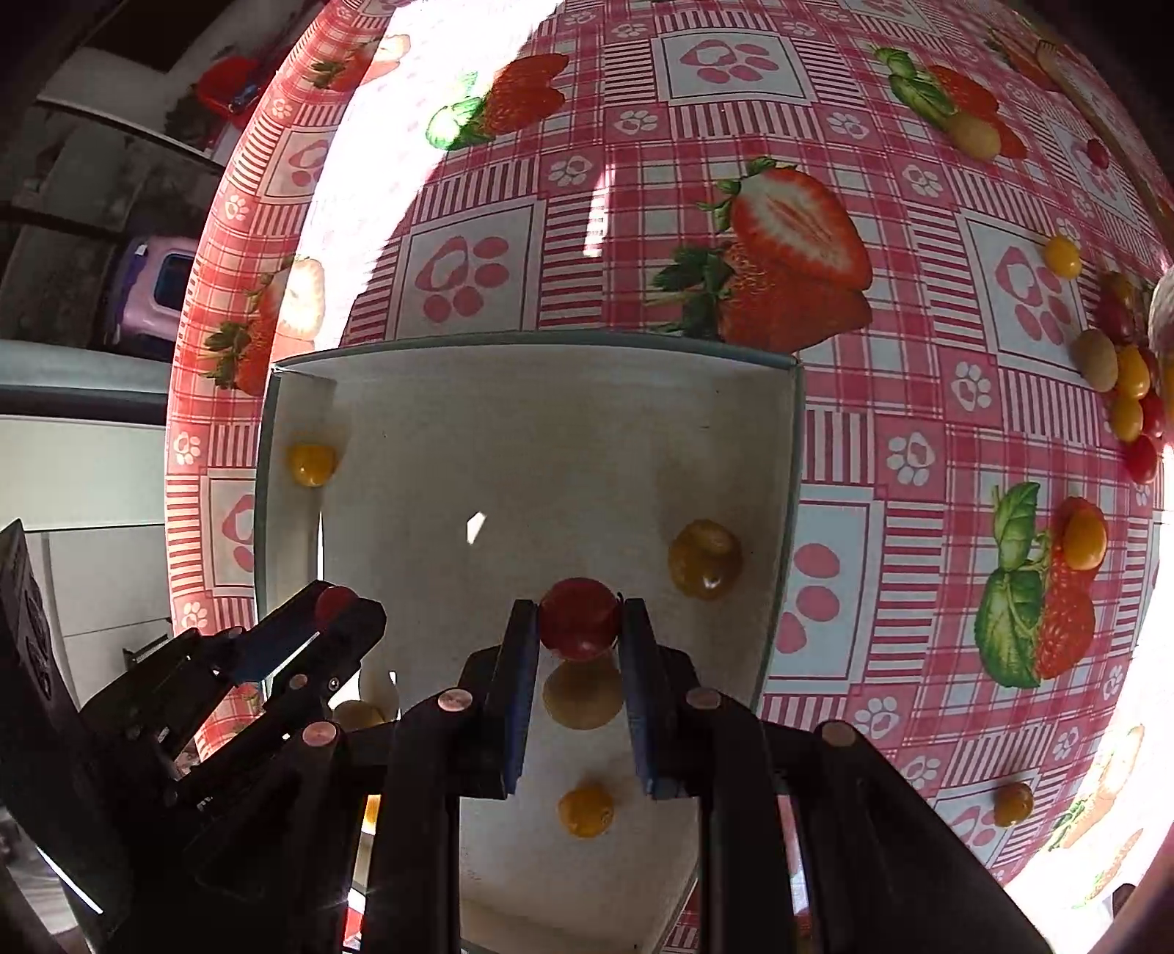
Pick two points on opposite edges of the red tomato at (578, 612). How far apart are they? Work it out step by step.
Physical span ≈ 2.3 cm
Edge pixels: (577, 661), (579, 578)
Span in the image = √((579 - 577)² + (661 - 578)²) = 83 px
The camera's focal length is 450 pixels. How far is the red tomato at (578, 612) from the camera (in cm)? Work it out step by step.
Distance from the camera = focal length × physical span / span in the image = 450 × 2.3 / 83 = 12.5 cm
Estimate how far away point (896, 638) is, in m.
0.123
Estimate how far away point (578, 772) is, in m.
0.156
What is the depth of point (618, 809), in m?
0.151
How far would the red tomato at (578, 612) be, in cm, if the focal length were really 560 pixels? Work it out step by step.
Distance from the camera = focal length × physical span / span in the image = 560 × 2.3 / 83 = 15.5 cm
